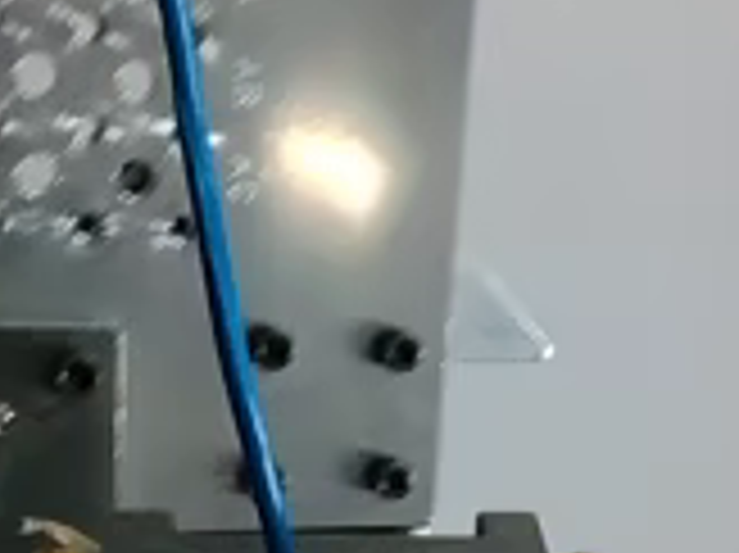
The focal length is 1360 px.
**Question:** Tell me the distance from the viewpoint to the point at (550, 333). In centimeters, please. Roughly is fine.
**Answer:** 34

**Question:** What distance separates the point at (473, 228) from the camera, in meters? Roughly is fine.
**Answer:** 0.33

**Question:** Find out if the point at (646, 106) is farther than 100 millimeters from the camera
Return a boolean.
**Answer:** true

